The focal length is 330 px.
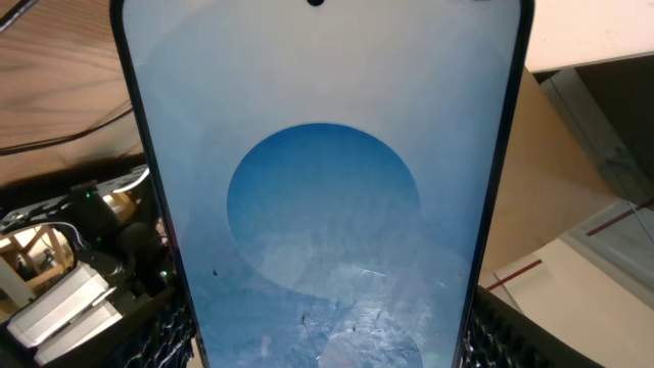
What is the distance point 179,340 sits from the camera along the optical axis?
86mm

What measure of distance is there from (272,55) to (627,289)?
3027mm

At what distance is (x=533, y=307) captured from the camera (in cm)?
252.1

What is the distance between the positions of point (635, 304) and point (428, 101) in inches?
115.34

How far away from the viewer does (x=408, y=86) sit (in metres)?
0.067

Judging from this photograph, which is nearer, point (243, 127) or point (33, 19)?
point (243, 127)

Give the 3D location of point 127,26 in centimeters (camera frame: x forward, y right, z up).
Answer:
(6.4, -4.0, 3.1)

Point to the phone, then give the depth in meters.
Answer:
(325, 194), 0.077 meters

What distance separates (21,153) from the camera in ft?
1.092

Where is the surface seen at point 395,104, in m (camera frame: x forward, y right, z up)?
(0.069, 0.014, 0.016)

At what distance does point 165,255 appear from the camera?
1.503 ft

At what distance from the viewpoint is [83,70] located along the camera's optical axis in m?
0.286

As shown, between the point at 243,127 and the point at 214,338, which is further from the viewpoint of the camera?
the point at 214,338

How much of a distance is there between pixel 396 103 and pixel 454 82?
0.012 meters

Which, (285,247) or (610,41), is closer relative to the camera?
(285,247)

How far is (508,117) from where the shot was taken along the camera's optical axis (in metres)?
0.069

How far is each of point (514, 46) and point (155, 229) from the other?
20.35 inches

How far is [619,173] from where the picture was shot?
0.862 meters
